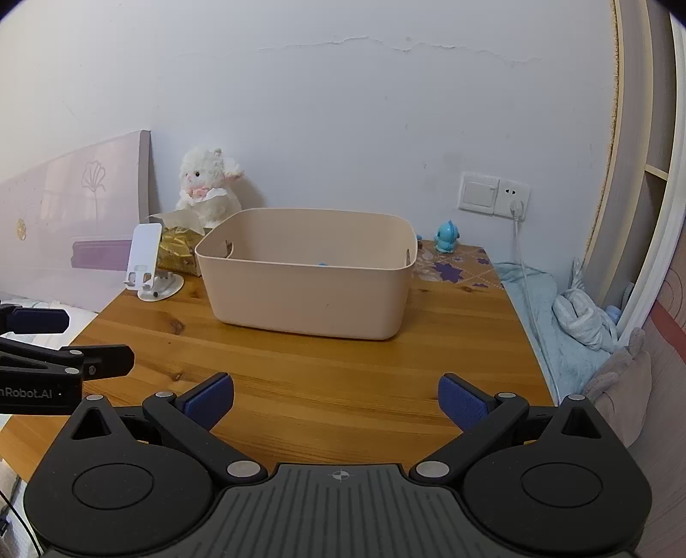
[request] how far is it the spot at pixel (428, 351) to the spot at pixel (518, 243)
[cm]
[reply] Best guess: 47.9 cm.
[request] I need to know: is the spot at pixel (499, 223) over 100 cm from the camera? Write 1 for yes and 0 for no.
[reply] 0
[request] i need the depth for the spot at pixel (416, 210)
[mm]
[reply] It's roughly 703 mm from the lens.
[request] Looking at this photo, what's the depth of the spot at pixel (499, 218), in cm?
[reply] About 68.0 cm.
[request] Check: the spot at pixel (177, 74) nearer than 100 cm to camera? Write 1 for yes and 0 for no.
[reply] 1
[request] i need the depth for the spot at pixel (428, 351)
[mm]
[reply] 419 mm, roughly.
